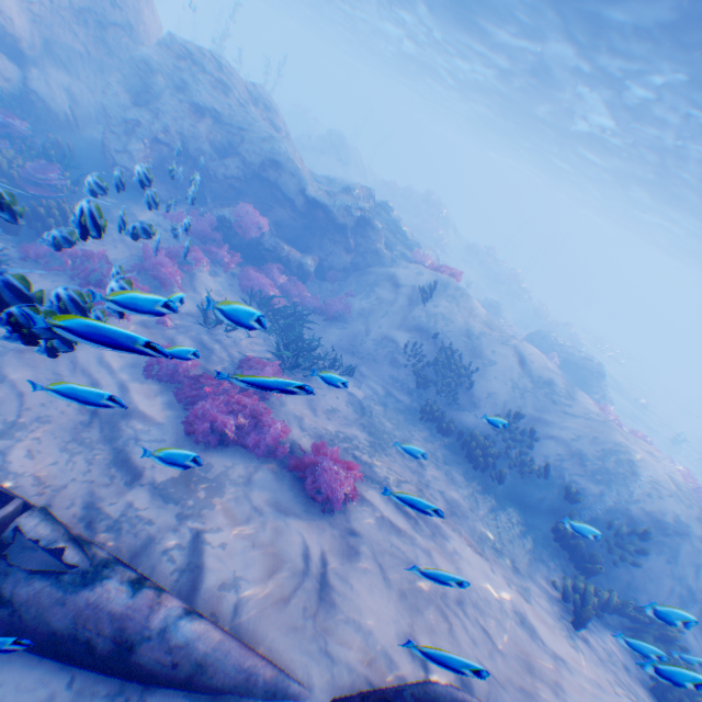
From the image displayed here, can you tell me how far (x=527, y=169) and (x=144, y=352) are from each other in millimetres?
63530

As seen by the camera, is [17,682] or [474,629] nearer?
[17,682]

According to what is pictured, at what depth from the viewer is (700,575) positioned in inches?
328

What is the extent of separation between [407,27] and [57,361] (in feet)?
99.6

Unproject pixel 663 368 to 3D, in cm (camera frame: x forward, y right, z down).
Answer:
(5644, 5018, 273)

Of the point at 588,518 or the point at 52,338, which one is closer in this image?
the point at 52,338

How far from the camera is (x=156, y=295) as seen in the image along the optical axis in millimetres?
4012

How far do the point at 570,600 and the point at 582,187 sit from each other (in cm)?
4585

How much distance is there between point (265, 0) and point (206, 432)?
68.6 meters

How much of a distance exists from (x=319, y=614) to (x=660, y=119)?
22578 mm

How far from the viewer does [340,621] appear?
461cm

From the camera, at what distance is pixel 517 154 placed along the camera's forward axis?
45406mm

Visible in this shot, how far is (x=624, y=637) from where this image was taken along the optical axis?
188 inches

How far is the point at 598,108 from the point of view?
60.1 feet

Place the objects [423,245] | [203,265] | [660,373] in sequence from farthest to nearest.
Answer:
[660,373]
[423,245]
[203,265]

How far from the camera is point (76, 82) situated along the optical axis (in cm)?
1350

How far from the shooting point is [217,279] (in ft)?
38.7

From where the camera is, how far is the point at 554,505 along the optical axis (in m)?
9.25

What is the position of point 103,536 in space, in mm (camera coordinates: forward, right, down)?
(5004, -3526, 2651)

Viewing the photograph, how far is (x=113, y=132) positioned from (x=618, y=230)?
2675 inches

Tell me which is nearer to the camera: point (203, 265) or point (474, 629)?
point (474, 629)

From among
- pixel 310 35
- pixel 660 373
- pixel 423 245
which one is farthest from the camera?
pixel 310 35

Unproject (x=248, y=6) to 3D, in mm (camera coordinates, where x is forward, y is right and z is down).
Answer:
(70250, -20526, -69043)
